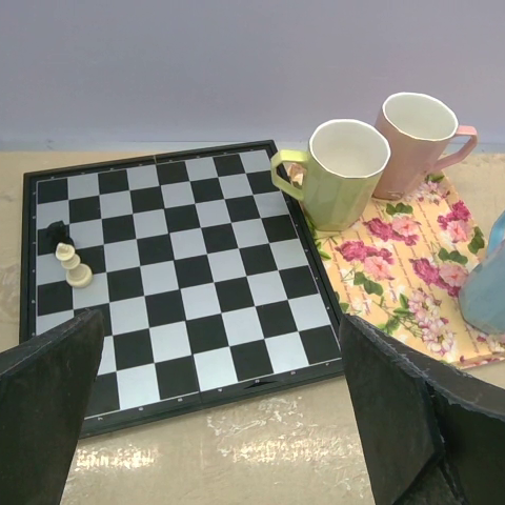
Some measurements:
Prompt: Give three numbers, x, y, z, in mm: the position of the yellow-green cup relative to the camera, with axes x forward, y left, z up.
Response: (449, -112, 105)

